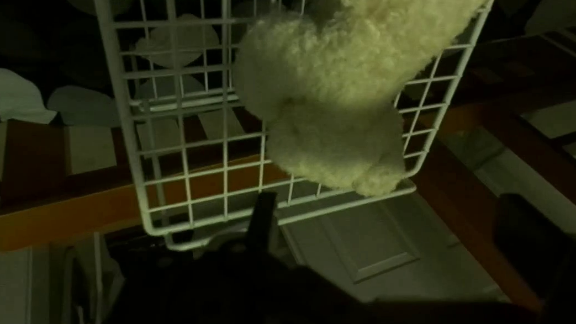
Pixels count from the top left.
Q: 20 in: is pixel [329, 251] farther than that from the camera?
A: Yes
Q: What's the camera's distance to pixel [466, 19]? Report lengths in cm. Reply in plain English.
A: In this image, the depth of pixel [466, 19] is roughly 17.0 cm.
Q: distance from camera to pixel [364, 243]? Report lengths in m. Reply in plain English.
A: Looking through the camera, pixel [364, 243] is about 1.314 m away.
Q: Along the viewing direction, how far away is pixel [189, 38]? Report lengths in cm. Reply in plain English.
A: Along the camera's viewing axis, pixel [189, 38] is 52.1 cm out.
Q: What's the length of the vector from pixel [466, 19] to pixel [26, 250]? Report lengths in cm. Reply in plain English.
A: Pixel [26, 250] lies at a distance from pixel [466, 19] of about 153.6 cm.
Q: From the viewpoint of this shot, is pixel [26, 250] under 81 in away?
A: Yes
